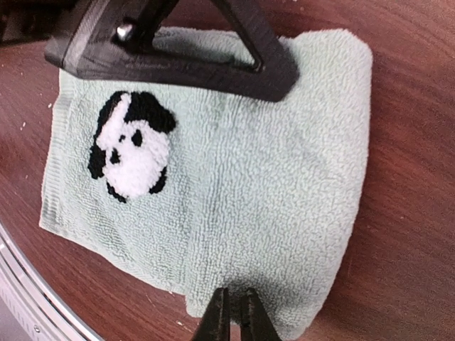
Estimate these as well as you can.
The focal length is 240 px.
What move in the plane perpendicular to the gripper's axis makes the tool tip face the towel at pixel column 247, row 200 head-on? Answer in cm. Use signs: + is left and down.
(-0.5, -3.6)
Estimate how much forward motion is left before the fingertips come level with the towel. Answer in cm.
2.2
